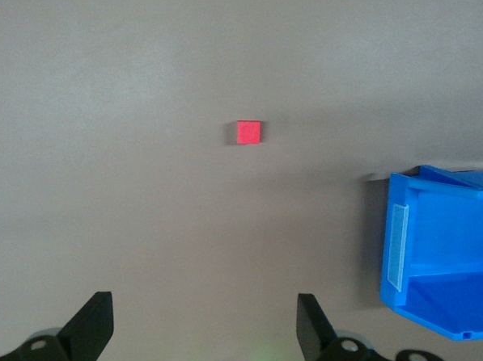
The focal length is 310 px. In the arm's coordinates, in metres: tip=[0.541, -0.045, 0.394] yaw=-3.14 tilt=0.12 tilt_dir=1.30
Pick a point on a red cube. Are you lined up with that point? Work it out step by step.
Red cube: at (249, 132)
Where the gripper would land: (227, 186)
Gap right in the picture ~ 0.037 m
Gap up in the picture ~ 0.091 m
Picture right, in the arm's axes = (cos(yaw), sin(yaw)) = (cos(-3.14), sin(-3.14)) = (-1.000, -0.002)
Picture up, in the arm's axes = (-sin(yaw), cos(yaw)) = (0.002, -1.000)
Move = gap right * picture right + gap up * picture up = 0.037 * (-1.000, -0.002) + 0.091 * (0.002, -1.000) = (-0.037, -0.091) m
Target = tip + move = (0.541, -0.045) + (-0.037, -0.091) = (0.504, -0.136) m
Distance to move = sqrt((-0.037)**2 + (-0.091)**2) = 0.098 m
Lined up (within 0.02 m)? 0.098 >= 0.02, so no
